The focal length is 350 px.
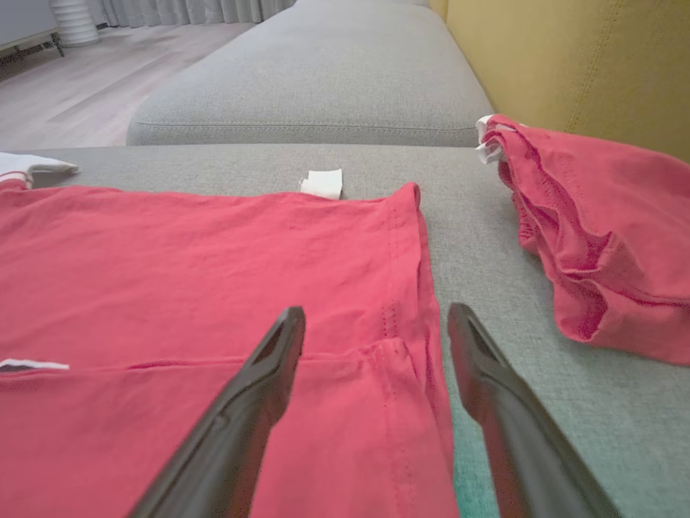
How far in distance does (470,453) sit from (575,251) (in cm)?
9.6

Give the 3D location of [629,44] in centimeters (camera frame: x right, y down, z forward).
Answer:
(29.9, -22.6, 35.7)

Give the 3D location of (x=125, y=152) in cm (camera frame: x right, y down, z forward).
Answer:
(-19.1, -9.3, 32.7)

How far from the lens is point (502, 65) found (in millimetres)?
609

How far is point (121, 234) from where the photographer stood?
20.4 cm

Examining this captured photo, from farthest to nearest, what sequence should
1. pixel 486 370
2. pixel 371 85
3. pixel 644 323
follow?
pixel 371 85 > pixel 644 323 > pixel 486 370

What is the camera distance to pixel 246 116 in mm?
494

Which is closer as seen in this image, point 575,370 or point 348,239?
point 575,370

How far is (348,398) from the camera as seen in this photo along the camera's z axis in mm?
124

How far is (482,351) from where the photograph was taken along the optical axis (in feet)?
0.271

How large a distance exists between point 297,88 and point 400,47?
279mm

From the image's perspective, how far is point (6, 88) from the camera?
6.399ft

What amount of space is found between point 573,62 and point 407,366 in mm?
461

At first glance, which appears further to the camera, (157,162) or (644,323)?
(157,162)

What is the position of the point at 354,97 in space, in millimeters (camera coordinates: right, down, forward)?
(14, -217, 495)

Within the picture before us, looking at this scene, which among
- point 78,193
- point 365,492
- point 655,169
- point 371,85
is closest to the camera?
point 365,492

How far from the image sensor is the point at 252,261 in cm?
18.9

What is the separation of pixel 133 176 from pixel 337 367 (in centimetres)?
23.5

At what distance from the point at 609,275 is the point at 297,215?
0.524ft

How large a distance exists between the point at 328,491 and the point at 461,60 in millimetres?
764

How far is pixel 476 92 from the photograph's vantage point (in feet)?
1.778

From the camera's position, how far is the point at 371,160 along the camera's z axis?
301 mm

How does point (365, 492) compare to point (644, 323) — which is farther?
point (644, 323)
